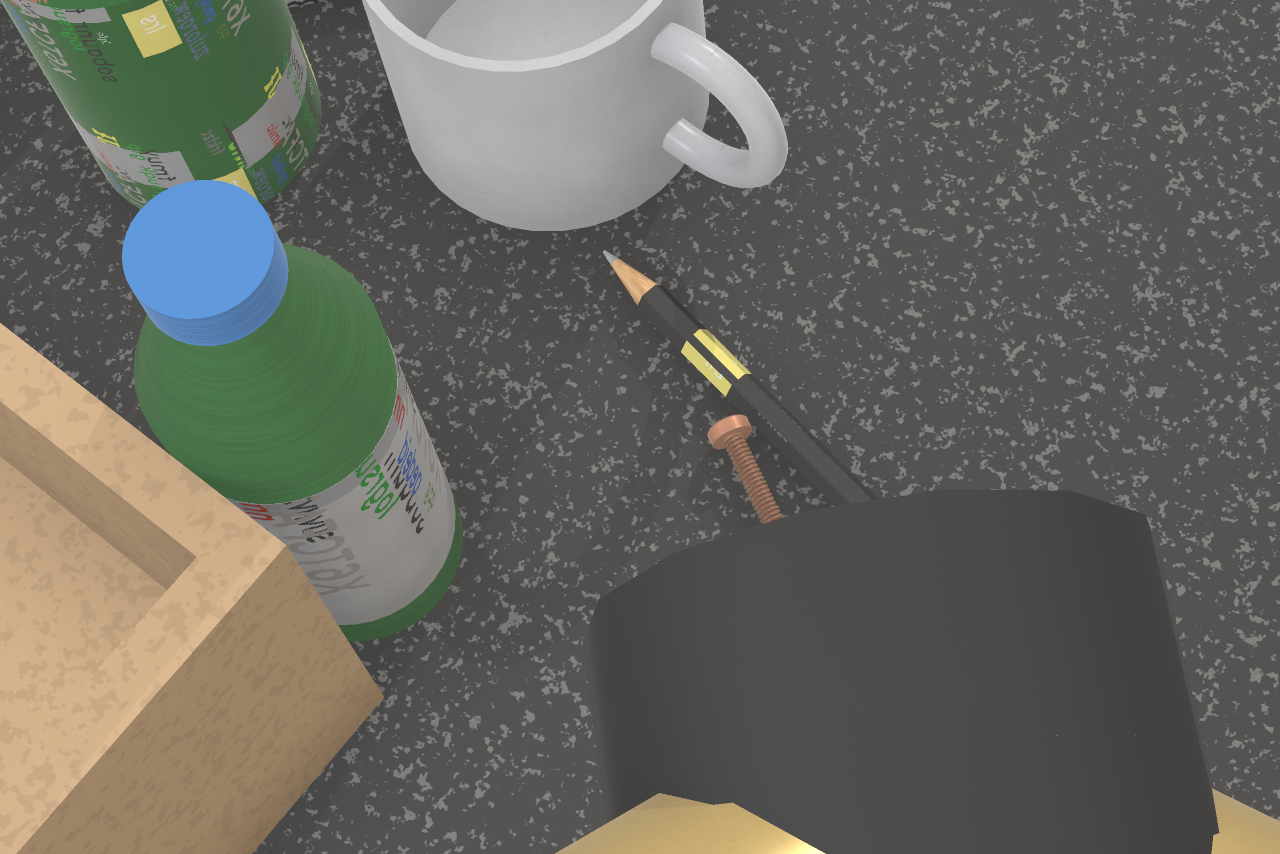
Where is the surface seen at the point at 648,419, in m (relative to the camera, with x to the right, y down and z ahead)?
(0.002, -0.002, 0.628)

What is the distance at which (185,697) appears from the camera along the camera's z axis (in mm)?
497

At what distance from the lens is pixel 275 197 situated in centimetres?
66.0

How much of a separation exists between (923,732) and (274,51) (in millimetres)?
320

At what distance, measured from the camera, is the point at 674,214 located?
65.0cm

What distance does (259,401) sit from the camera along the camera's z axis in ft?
1.582

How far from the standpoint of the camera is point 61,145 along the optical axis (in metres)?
0.672

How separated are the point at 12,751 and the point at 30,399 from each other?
5.19 inches

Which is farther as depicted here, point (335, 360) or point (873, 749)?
point (335, 360)

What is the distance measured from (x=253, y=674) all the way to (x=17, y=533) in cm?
13.4

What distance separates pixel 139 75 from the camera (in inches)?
22.79

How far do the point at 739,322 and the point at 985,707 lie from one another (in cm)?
28.6

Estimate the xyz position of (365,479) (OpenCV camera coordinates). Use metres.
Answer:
(-0.061, 0.012, 0.523)

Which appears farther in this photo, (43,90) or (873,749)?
(43,90)

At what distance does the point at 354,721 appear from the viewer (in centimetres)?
59.6

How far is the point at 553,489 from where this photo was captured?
0.622 metres

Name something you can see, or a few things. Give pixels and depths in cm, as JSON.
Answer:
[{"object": "pencil", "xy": [742, 388], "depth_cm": 61.9}, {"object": "bottle", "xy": [290, 403], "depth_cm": 48.6}]

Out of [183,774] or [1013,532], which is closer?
[1013,532]
